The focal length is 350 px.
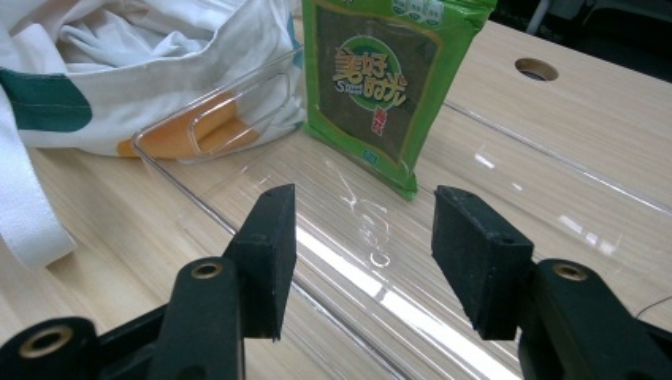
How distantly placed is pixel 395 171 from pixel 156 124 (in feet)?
0.53

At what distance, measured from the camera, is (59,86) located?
192 mm

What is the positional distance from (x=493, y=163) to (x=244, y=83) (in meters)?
0.21

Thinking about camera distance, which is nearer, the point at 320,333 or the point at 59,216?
the point at 320,333

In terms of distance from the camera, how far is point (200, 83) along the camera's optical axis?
0.21m

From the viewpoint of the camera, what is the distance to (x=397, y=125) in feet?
0.74

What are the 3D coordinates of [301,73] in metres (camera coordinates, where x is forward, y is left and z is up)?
(0.307, 0.029, 0.105)

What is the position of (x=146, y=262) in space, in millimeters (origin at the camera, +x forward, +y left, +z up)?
(219, 120, -46)

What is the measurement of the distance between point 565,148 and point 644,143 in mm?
84

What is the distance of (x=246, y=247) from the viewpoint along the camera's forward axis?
7.2cm

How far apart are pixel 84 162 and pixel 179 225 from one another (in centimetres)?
10.5

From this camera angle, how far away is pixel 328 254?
0.23m

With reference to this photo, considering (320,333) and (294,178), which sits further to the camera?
(294,178)

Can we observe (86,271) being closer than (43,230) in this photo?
No

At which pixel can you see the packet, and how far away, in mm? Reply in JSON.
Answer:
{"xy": [373, 87], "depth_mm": 220}

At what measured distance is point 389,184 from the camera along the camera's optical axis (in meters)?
0.27

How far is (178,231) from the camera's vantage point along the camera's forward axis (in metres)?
0.23

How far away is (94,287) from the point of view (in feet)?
0.68
